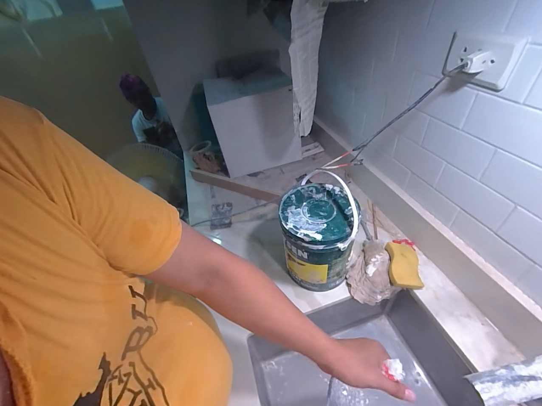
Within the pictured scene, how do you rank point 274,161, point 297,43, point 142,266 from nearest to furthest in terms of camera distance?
point 142,266
point 297,43
point 274,161

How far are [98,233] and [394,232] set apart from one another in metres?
0.729

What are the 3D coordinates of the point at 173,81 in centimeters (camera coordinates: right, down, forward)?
(-51.7, -64.1, 129.2)

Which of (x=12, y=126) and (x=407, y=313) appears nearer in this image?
(x=12, y=126)

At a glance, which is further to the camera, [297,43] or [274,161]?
[274,161]

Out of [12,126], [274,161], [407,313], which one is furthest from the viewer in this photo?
[274,161]

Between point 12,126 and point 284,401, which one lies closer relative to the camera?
point 12,126

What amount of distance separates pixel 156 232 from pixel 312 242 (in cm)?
29.8

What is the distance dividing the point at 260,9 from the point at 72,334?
0.935 metres

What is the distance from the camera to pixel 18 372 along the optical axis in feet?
0.482

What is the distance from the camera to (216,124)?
879 millimetres

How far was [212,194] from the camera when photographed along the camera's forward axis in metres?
0.941

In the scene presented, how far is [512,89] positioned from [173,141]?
191.4 cm

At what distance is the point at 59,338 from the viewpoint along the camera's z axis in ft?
0.574

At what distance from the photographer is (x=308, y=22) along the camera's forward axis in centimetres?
52.9

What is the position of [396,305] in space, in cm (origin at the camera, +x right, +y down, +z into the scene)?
(37.7, 30.9, 73.7)

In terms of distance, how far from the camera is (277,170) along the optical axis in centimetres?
99.2

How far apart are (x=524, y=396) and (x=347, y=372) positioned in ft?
0.683

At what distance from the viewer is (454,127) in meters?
0.490

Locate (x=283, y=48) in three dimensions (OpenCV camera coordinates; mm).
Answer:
(49, -626, 991)

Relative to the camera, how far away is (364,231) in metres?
0.731

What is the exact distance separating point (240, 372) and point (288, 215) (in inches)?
13.45

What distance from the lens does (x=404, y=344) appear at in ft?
2.322
